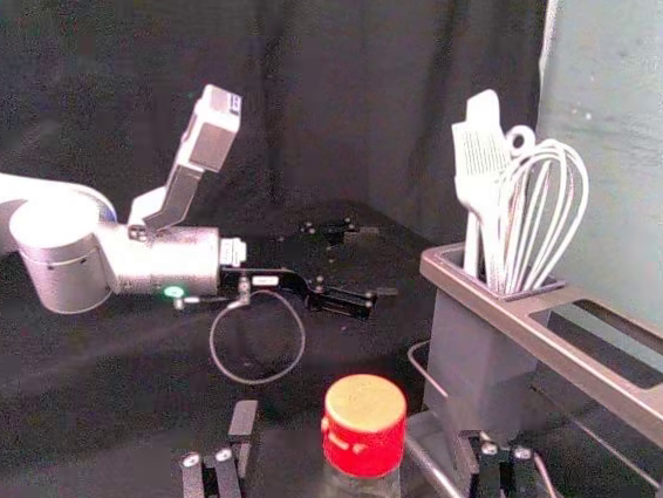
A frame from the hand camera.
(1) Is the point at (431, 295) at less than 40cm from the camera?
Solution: No.
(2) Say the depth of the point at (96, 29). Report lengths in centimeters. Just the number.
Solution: 62.7
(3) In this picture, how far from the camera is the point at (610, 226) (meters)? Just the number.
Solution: 0.774
